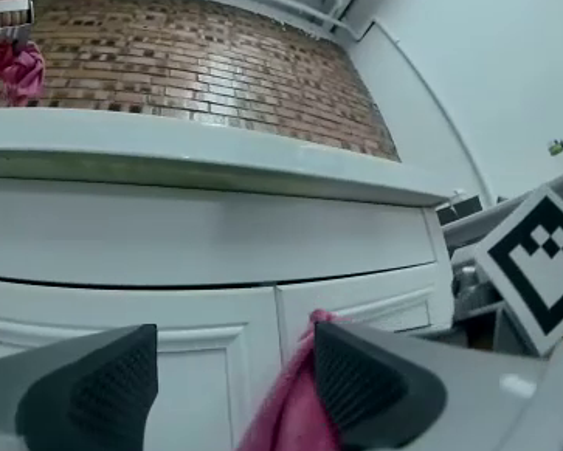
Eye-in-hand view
point (298, 82) camera range: 1.129 metres.
point (98, 213) camera depth: 0.159 metres.
depth to point (394, 62): 1.292 metres.
sensor-to-point (208, 248) distance: 0.200 metres.
which nearer point (227, 175) vs point (382, 175): Point (227, 175).
3D dist point (227, 175) to point (385, 137): 1.448 metres.
depth reading for point (385, 137): 1.372 metres.
